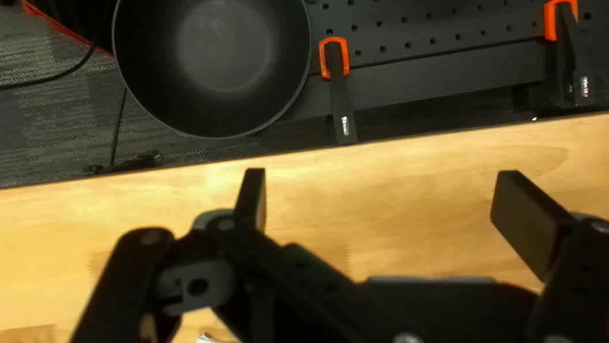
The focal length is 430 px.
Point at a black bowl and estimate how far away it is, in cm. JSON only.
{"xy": [214, 35], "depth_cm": 50.4}
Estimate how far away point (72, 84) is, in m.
1.389
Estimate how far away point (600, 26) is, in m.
0.498
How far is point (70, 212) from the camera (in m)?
0.449
